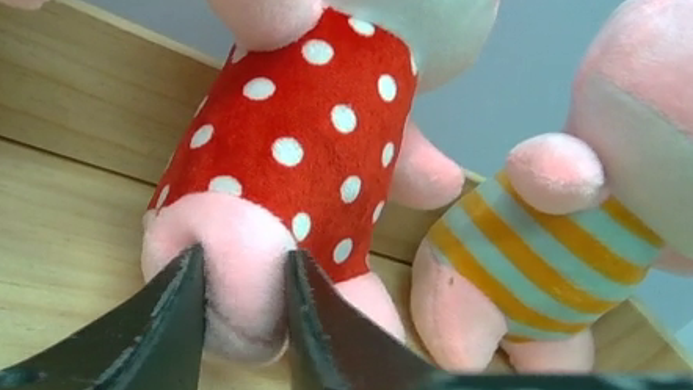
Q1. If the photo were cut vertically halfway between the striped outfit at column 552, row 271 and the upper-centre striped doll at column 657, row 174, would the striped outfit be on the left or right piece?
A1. left

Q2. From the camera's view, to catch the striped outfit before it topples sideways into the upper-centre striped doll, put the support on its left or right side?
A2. right

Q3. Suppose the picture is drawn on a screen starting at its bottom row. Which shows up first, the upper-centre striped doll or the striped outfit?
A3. the striped outfit

